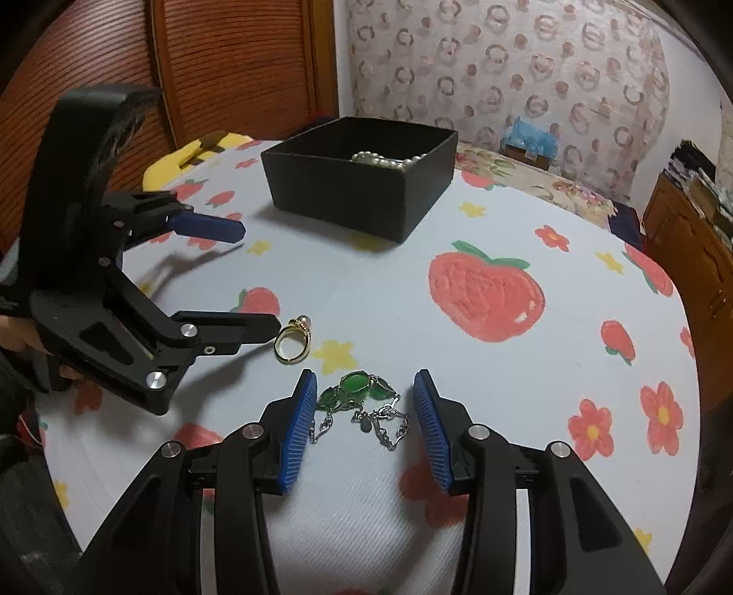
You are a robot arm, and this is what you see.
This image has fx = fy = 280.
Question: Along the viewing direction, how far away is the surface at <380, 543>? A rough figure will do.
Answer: 8 cm.

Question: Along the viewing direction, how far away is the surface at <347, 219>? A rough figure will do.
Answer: 20 cm.

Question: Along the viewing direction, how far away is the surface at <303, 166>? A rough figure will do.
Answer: 18 cm.

